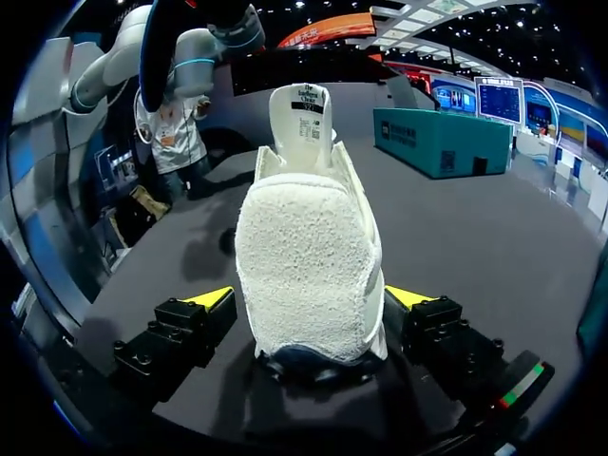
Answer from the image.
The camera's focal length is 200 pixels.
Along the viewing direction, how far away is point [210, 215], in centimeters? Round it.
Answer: 35
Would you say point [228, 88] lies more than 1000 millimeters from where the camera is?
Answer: Yes.
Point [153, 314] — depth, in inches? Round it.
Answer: 6
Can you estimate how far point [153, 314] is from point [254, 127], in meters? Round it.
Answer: 2.53
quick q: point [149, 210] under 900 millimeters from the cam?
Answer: No.
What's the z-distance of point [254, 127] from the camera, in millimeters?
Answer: 2295
